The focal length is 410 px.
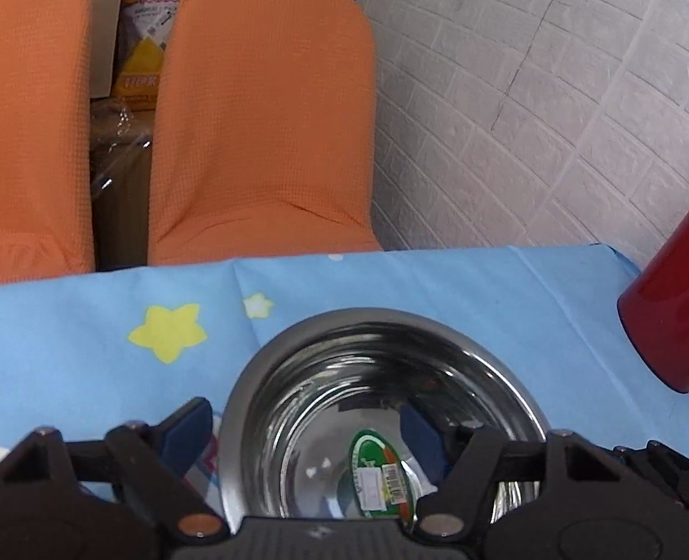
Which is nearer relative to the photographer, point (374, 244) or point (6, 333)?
point (6, 333)

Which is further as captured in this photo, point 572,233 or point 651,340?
point 572,233

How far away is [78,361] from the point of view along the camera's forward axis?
0.516 feet

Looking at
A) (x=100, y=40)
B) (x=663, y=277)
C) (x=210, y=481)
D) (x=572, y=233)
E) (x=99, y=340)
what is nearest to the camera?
(x=210, y=481)

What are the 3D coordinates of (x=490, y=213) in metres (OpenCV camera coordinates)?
(0.242, -0.111, 0.650)

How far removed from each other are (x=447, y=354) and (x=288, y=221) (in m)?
0.55

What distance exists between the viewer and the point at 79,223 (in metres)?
0.48

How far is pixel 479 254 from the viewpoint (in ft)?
1.08

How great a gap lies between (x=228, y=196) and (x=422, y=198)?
1.242 feet

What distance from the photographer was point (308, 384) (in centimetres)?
17.0

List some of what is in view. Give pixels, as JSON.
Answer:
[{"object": "red flask", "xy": [687, 291]}]

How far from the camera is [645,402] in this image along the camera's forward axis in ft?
0.88

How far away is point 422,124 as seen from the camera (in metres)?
0.77

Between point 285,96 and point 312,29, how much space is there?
0.403 feet

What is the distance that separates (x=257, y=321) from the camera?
8.24 inches

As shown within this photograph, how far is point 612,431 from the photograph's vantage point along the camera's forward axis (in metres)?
0.23

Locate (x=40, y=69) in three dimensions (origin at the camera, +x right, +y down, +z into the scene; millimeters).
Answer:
(-382, -280, 368)

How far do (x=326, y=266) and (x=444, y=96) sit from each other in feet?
1.96
